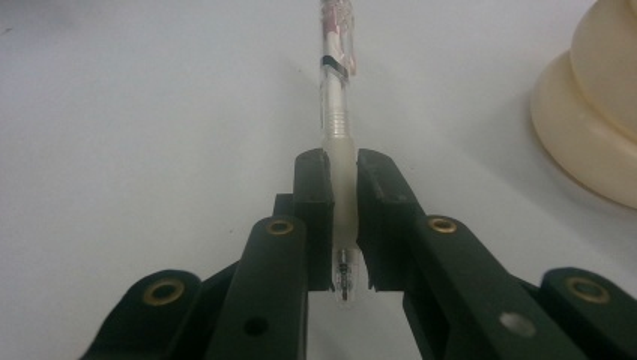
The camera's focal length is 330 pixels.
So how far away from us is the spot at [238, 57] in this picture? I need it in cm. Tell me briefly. Roughly 20.7cm from the viewpoint.
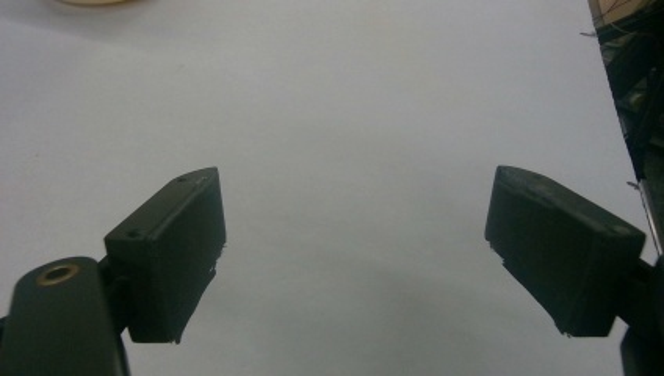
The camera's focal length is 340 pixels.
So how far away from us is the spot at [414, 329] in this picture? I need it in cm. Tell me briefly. Roughly 12.4cm from the viewpoint.
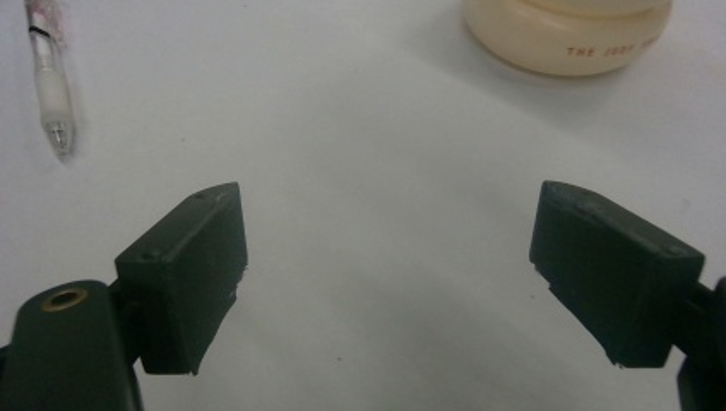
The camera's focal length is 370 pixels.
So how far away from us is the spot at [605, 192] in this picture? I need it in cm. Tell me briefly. Roughly 15.6cm from the viewpoint.
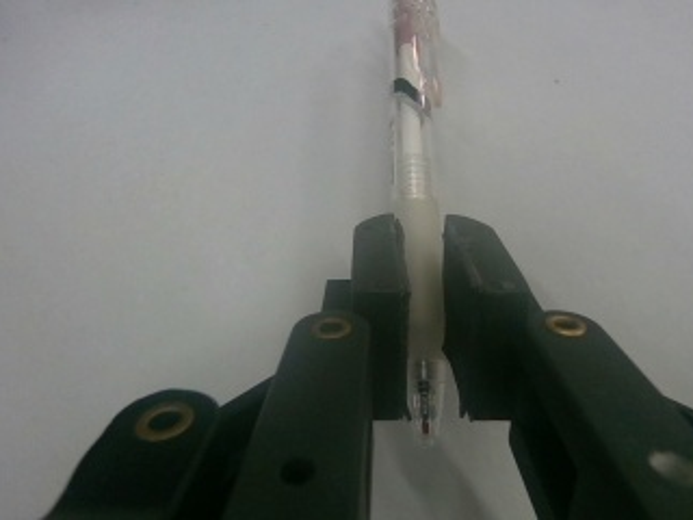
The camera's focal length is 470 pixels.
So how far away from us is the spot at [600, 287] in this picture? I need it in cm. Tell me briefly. Roughly 11.9cm from the viewpoint.
